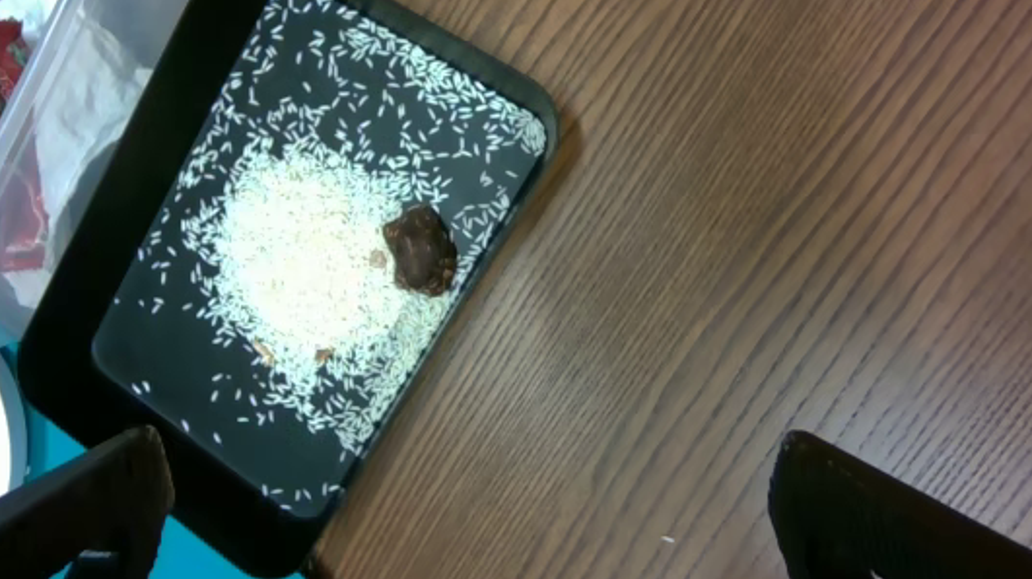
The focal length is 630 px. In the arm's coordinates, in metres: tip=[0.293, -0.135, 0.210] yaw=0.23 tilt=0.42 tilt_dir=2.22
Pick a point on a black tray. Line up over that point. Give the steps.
Black tray: pixel (125, 368)
Going straight down, the gripper lands at: (549, 282)
Error right in the picture ≈ -0.240 m
Error up in the picture ≈ -0.057 m
Picture right, in the arm's axes = (cos(yaw), sin(yaw)) = (cos(0.23), sin(0.23)) = (0.974, 0.228)
Picture up, in the arm's axes = (-sin(yaw), cos(yaw)) = (-0.228, 0.974)
Move = error right × picture right + error up × picture up = -0.240 × (0.974, 0.228) + (-0.057) × (-0.228, 0.974) = (-0.221, -0.110) m
Goal = tip + move = (0.293, -0.135) + (-0.221, -0.110) = (0.072, -0.245) m
Length of the move = √((-0.221)² + (-0.110)²) = 0.247 m
Lined up to begin with (within 0.02 m)? 0.247 ≥ 0.02, so no
